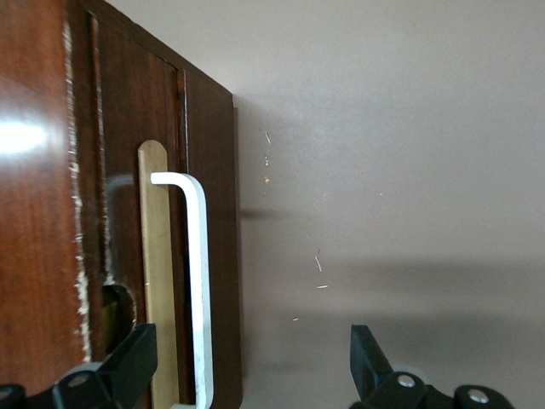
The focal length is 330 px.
the handle near (198,281) range from camera = 20 centimetres
pixel (291,262) depth value = 35 centimetres
shallower of pixel (82,184) and pixel (199,99) = Pixel (82,184)
